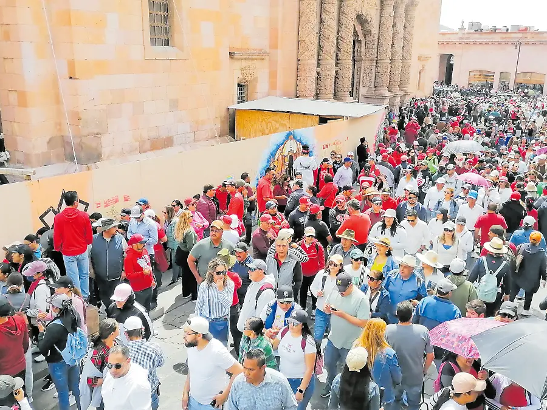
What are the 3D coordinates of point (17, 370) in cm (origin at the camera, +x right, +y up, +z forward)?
(-242, -156, 495)

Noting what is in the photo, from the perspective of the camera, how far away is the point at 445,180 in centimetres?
979

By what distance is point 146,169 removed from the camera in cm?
970

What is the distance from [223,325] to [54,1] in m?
8.88

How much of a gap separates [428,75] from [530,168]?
25.2 meters

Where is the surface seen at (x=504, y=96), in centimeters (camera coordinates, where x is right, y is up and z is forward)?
(1878, 884, 4158)

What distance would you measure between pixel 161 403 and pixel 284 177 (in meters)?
5.88

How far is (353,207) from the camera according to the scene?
7.80 metres

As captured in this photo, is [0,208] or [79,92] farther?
[79,92]

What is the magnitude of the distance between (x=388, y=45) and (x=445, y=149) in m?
15.1

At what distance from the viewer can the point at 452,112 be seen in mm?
26311

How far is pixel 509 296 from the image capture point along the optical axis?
23.4 feet

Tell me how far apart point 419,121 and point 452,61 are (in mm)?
41575

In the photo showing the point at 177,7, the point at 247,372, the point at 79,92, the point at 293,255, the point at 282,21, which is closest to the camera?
the point at 247,372

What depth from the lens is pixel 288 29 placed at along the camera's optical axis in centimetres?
1955

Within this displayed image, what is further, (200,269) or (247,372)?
(200,269)

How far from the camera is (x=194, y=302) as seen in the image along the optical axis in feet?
26.2

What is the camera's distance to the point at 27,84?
1116cm

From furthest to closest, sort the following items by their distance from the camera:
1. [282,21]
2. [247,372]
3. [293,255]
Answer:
[282,21] → [293,255] → [247,372]

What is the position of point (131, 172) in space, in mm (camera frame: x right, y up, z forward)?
(-2564, 583, 9426)

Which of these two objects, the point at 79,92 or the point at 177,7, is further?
the point at 177,7

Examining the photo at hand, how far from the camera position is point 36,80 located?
1125cm

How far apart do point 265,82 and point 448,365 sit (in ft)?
51.4
